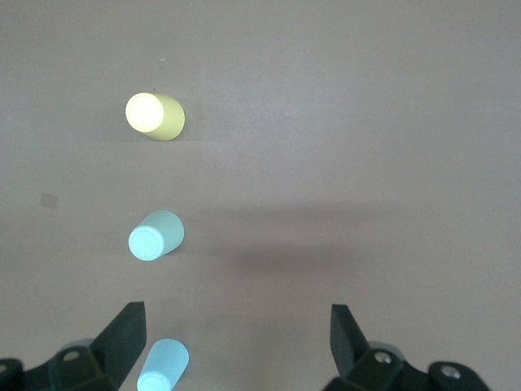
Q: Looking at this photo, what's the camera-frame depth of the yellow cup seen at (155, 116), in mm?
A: 443
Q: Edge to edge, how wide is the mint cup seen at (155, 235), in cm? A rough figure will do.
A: 7
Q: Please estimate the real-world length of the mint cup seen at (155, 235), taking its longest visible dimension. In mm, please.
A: 97
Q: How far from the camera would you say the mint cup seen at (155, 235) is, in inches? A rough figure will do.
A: 19
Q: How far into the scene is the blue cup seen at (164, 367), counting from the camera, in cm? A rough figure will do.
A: 50
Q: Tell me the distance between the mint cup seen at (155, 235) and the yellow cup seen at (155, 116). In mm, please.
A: 175
